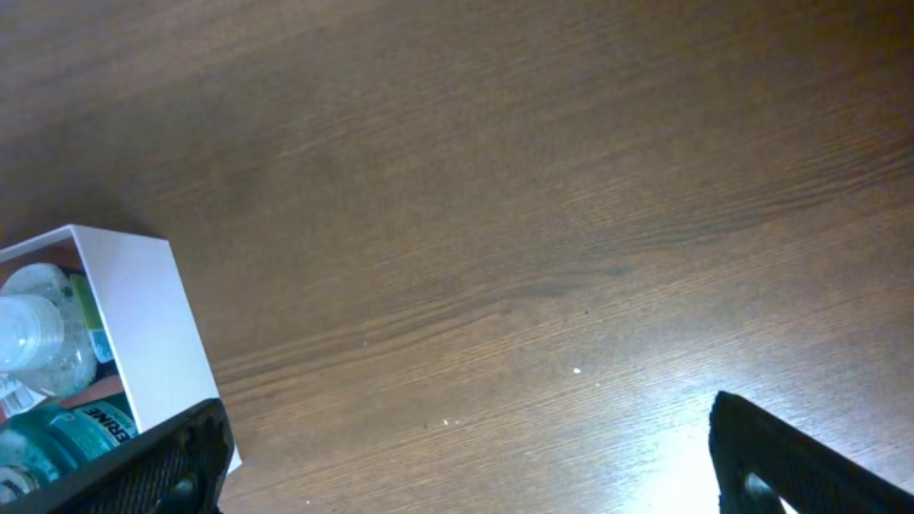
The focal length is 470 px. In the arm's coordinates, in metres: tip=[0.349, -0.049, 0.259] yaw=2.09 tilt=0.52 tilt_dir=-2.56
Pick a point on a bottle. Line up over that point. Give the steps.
Bottle: pixel (49, 359)
Where the gripper would land: (465, 332)
Offset right in the image ≈ -0.233 m
Offset up in the image ≈ -0.011 m
Image right, in the arm's axes = (cos(yaw), sin(yaw)) = (cos(2.09), sin(2.09)) = (-0.496, 0.868)
Image up, in the arm's axes = (-sin(yaw), cos(yaw)) = (-0.868, -0.496)
Move = offset right × image right + offset up × image up = -0.233 × (-0.496, 0.868) + (-0.011) × (-0.868, -0.496) = (0.125, -0.197) m
New position = tip + move = (0.349, -0.049) + (0.125, -0.197) = (0.474, -0.246) m
Distance to move = √(0.125² + (-0.197)²) = 0.233 m
Already lined up (within 0.02 m)? 0.233 ≥ 0.02, so no
